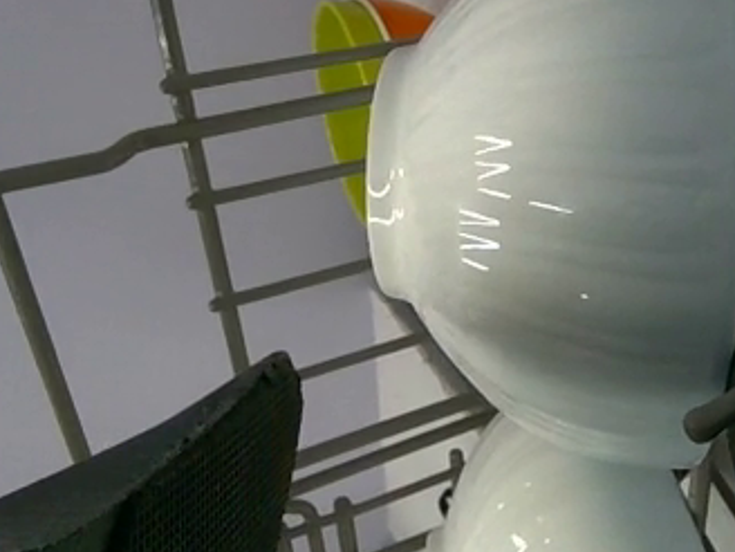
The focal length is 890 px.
1. How far would I have to move to get from pixel (54,117) to pixel (677,402) in a straight line?
1: 24.7 centimetres
2: 48.9 centimetres
2
2. Which is farther out, pixel (184,362) or pixel (523,337)?
1: pixel (523,337)
2: pixel (184,362)
2
3. what depth is pixel (54,117) at
1: 29.5 centimetres
2: 15.7 centimetres
3: 8.4 centimetres
4: 55.1 centimetres
4
4. Estimate how far from the lens pixel (601,373) is.
1: 13.7 centimetres
2: 7.0 centimetres
1
5. Need depth of pixel (599,68) from the camera.
1: 12.4 centimetres
2: 6.8 centimetres
1
